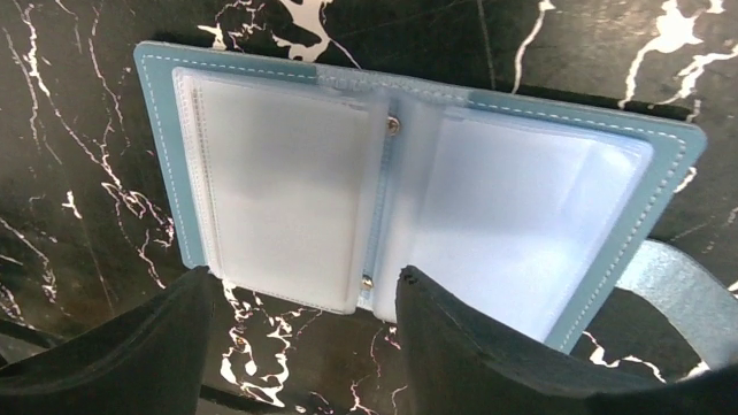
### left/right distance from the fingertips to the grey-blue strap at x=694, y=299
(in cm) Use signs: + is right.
11.9

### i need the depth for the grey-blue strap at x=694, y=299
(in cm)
14.9

